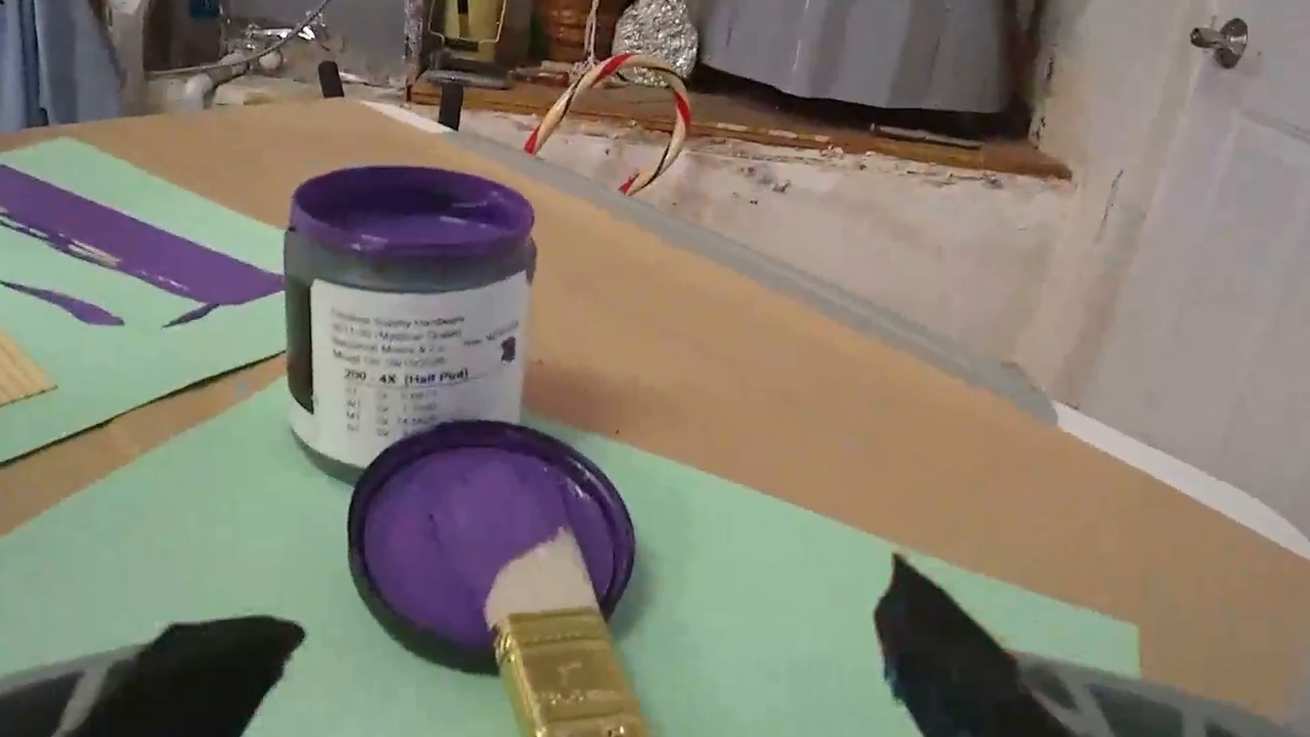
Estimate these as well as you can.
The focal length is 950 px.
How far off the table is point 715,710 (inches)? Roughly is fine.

About 0 inches.

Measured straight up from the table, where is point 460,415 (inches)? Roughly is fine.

About 1 inch.

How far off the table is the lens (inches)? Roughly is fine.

About 7 inches.

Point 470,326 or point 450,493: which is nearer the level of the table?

Point 450,493.

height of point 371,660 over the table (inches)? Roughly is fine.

About 0 inches.

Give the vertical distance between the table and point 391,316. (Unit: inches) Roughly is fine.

About 2 inches.

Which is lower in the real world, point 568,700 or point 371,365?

Point 568,700.

